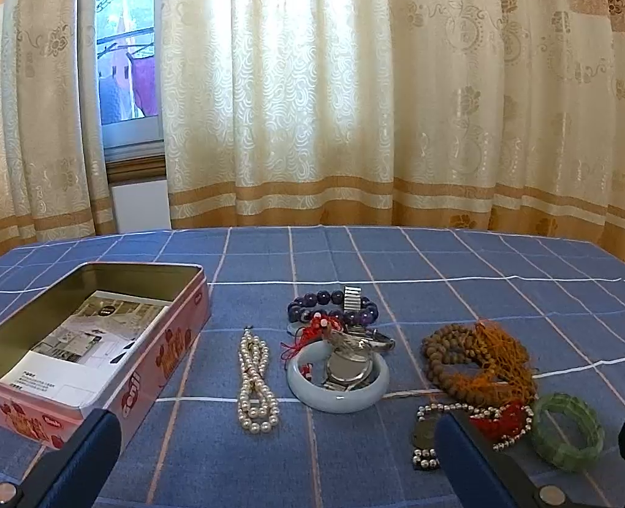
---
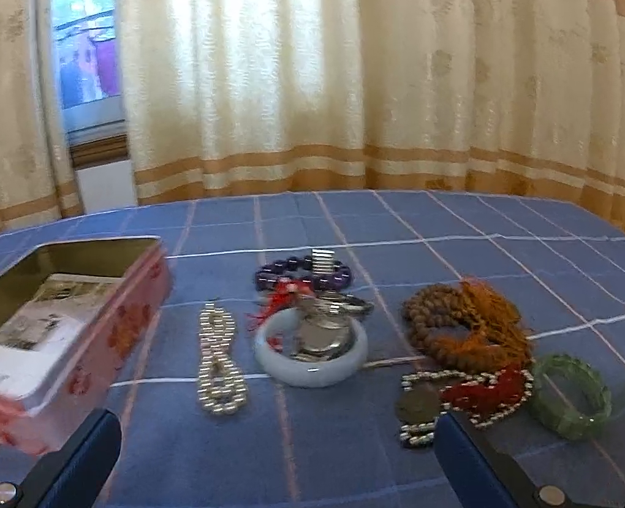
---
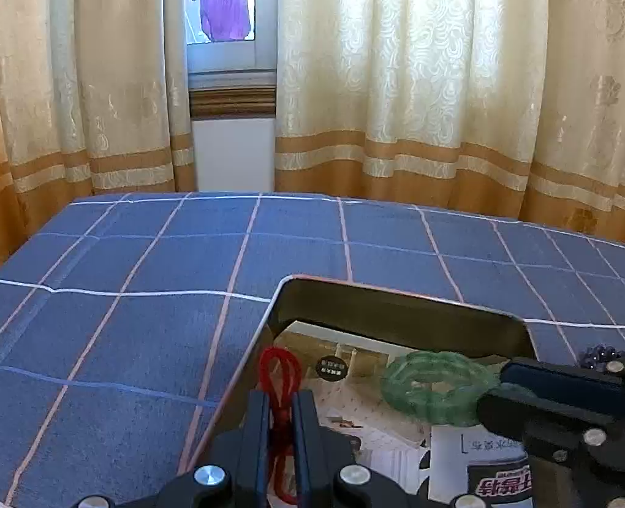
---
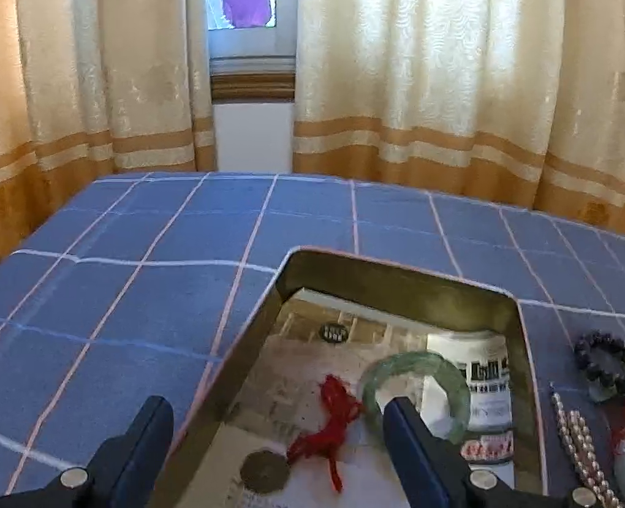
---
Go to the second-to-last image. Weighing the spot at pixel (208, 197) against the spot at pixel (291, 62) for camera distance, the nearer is the spot at pixel (208, 197).
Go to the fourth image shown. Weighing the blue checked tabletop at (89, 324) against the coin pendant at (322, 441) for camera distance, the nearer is the coin pendant.
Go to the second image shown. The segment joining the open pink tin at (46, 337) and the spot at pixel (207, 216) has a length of 27.6 cm.
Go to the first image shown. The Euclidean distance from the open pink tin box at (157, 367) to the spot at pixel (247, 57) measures 73.8 cm.
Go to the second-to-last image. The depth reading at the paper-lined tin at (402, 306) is 21.4 cm.
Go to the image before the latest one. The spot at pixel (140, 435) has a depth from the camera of 16.2 cm.
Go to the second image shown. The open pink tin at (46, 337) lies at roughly 24.5 cm from the camera.
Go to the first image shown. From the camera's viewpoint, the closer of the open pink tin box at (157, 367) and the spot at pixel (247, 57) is the open pink tin box at (157, 367).
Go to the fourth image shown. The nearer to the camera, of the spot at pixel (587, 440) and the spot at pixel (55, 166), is the spot at pixel (587, 440).
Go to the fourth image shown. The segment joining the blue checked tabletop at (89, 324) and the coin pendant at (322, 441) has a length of 17.9 cm.
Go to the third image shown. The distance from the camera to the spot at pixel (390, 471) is 15.8 cm.
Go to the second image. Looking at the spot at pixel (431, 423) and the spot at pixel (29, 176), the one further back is the spot at pixel (29, 176).
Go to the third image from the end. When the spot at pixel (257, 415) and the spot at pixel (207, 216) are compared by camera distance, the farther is the spot at pixel (207, 216).
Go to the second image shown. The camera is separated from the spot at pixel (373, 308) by 28.7 cm.
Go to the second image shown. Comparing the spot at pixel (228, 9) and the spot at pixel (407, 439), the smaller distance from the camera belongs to the spot at pixel (407, 439).
